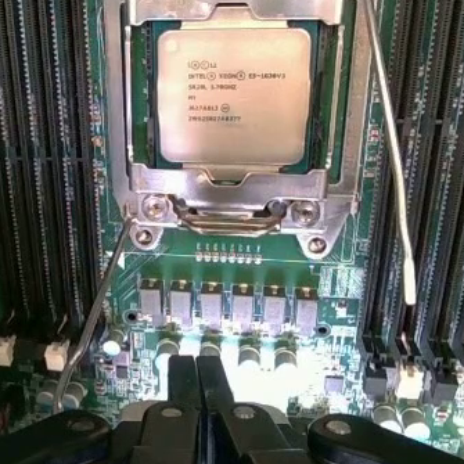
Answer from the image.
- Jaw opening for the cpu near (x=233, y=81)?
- 44 millimeters.
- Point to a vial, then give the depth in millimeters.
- Not in the image.
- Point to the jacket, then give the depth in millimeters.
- Not found.
